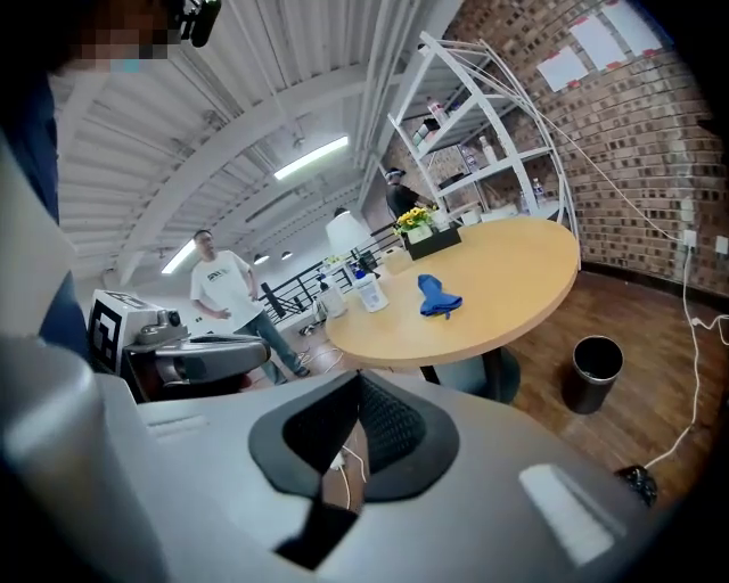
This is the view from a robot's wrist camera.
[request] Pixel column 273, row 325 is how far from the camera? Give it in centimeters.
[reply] 157.2 centimeters.
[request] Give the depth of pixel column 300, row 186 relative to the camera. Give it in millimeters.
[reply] 3432 millimeters.
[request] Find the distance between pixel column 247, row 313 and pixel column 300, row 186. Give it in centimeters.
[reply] 324.8 centimeters.
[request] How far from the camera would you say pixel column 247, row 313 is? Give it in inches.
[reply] 54.3 inches.
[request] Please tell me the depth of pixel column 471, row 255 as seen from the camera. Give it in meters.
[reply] 0.529 meters.
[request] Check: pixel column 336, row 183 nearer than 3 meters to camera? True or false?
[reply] False.
